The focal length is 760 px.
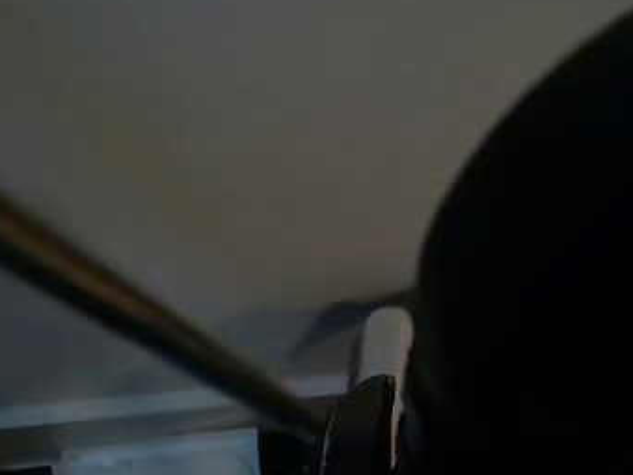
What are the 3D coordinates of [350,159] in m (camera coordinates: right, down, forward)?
(0.019, -0.043, 0.411)

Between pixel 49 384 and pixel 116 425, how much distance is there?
2.89 inches

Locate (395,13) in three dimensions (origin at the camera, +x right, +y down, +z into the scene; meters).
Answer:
(0.035, -0.100, 0.335)

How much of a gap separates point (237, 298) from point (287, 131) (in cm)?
16.2

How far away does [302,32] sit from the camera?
0.336 m

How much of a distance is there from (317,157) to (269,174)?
0.028 m

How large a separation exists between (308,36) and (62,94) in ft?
0.366

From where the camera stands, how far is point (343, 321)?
1.846 feet

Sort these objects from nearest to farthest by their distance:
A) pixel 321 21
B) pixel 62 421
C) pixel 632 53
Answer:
pixel 632 53 < pixel 321 21 < pixel 62 421

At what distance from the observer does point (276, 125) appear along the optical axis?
0.382 m

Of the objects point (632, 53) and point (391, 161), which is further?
point (391, 161)

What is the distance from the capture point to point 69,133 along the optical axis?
14.43 inches

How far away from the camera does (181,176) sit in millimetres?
403

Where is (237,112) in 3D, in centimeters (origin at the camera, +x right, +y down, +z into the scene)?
(-3.8, -6.1, 37.1)

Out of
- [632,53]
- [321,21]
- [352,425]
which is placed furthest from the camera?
[321,21]

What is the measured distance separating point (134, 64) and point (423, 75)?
134 mm

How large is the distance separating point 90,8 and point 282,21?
0.253 ft

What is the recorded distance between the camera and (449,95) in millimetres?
380

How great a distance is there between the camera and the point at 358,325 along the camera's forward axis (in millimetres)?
569

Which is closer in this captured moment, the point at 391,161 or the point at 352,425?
the point at 352,425

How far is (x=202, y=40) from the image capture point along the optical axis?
0.333 meters

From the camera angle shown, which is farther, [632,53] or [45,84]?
[45,84]

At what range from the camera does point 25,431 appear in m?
0.598
